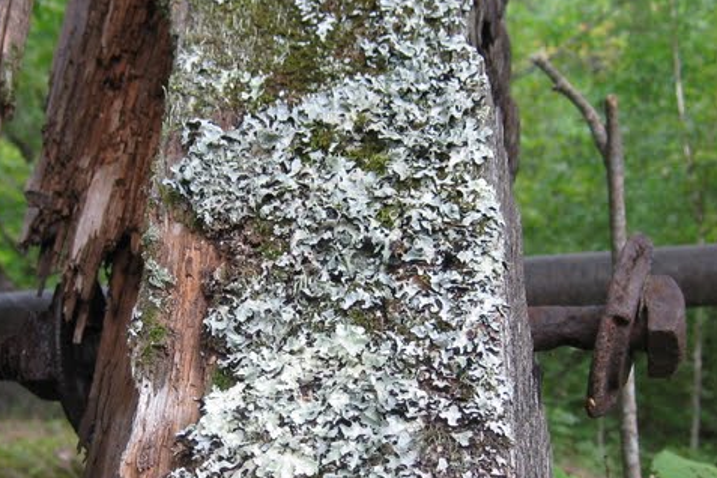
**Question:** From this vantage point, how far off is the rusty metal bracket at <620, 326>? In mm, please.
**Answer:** Approximately 598 millimetres.

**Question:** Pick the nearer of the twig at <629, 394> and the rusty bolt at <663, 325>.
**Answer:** The rusty bolt, I think.

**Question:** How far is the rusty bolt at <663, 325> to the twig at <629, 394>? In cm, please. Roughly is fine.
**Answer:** Just about 30 centimetres.

